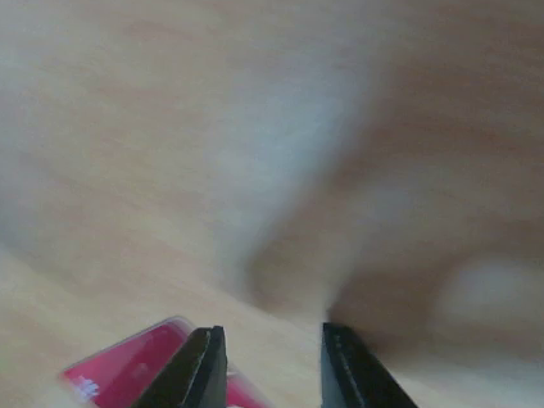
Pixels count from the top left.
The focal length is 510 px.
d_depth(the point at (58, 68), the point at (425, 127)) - 24 mm.
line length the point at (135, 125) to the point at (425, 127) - 50 mm.
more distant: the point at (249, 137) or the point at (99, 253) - The point at (99, 253).
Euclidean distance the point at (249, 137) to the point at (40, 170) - 57 mm.
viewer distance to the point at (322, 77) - 67 mm.
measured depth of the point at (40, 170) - 110 mm.
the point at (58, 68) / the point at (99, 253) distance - 47 mm.
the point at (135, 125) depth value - 88 mm.
